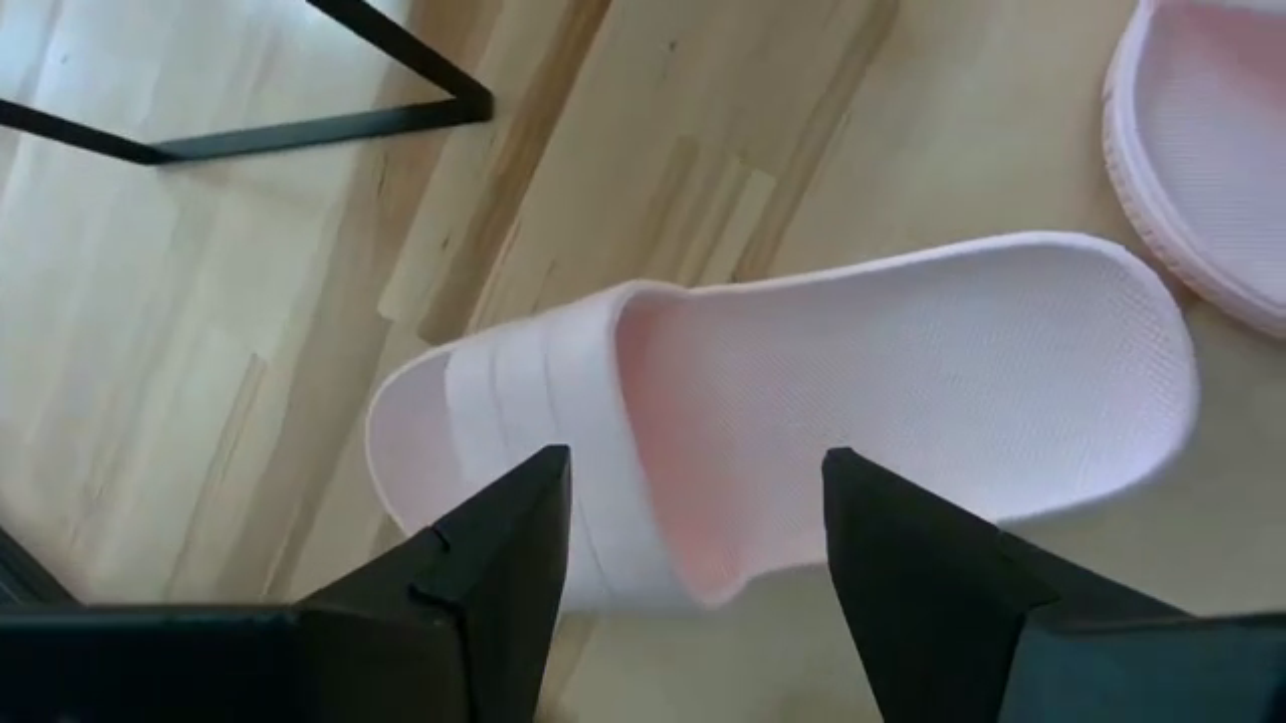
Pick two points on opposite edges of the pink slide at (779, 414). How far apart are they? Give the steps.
Physical span ~ 24.5 cm
Endpoints: (398, 520), (1174, 305)
Span in pixels = sqrt((1174 - 398)**2 + (520 - 305)**2) = 805 px
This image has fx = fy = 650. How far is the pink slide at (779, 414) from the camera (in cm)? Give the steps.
Depth = focal length * physical span / span in pixels = 650 * 24.5 / 805 = 19.8 cm
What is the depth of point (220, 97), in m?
0.304
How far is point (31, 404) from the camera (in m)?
0.347
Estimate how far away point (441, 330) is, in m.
0.263
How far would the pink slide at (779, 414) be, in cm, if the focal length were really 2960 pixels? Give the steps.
Depth = focal length * physical span / span in pixels = 2960 * 24.5 / 805 = 90.1 cm
